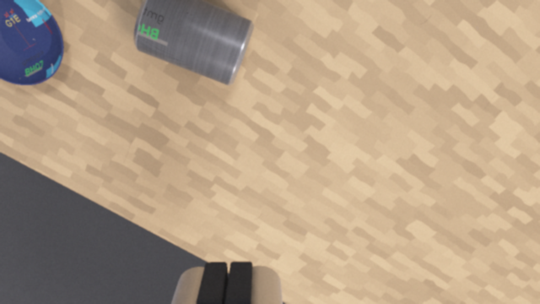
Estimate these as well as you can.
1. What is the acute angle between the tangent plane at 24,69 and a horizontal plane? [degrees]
about 41°
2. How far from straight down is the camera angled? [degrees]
about 26°
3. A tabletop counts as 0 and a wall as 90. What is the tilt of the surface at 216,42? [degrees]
about 15°
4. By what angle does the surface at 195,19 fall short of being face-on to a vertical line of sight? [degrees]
about 37°
